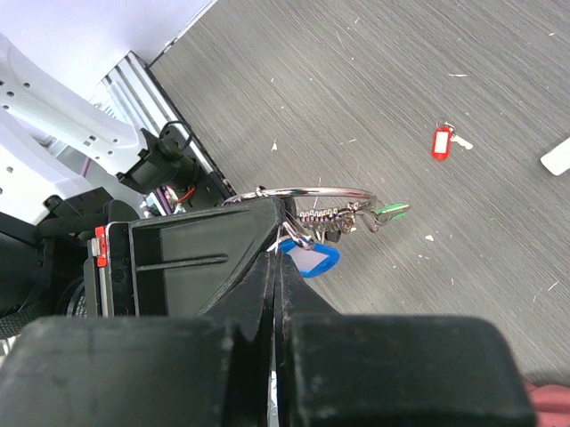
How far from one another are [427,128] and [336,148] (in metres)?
0.136

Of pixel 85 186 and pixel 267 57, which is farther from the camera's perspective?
pixel 267 57

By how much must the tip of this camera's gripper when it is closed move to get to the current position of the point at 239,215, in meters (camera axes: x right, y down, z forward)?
(-0.016, -0.019, 0.009)

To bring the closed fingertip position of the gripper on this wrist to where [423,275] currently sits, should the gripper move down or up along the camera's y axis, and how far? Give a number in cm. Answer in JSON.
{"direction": "down", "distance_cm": 6.2}

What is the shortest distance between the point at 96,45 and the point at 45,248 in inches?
24.05

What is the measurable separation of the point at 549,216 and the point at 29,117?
24.94 inches

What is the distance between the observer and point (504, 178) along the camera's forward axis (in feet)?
1.532

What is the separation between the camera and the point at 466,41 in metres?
0.507

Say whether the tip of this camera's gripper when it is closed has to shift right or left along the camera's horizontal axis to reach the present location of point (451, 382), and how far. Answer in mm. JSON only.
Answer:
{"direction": "right", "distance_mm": 17}

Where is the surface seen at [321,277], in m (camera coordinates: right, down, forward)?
(0.063, 0.091, 0.529)

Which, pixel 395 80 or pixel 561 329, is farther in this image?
pixel 395 80

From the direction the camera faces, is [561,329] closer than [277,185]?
Yes

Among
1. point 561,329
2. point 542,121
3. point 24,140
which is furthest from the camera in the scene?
point 542,121

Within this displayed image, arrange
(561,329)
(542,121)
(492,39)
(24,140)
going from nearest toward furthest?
(24,140)
(561,329)
(542,121)
(492,39)

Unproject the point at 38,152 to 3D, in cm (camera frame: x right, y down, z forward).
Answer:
(-20.0, -5.4, 28.7)

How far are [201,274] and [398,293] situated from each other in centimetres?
39.1

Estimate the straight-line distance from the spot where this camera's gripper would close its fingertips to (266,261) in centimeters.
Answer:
2.1

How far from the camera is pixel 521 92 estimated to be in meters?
0.474

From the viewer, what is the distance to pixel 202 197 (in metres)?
0.607

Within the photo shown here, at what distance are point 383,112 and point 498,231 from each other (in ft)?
0.768

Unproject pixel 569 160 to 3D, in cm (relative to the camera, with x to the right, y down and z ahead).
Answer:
(35.6, -7.0, 42.5)

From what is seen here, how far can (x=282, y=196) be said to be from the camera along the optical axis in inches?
6.24

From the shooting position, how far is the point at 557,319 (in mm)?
427

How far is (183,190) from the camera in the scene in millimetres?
617

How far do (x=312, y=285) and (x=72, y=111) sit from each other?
15.30 inches

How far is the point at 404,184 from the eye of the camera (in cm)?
50.8

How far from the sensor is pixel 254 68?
620mm
